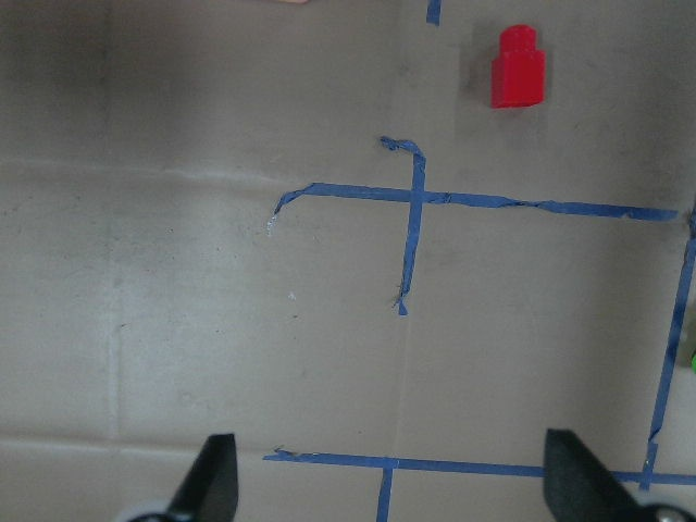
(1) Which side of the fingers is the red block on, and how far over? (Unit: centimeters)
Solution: Right: 11.4 cm
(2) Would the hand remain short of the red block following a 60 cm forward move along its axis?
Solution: No
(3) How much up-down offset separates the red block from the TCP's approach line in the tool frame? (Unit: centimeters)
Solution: Up: 17.9 cm
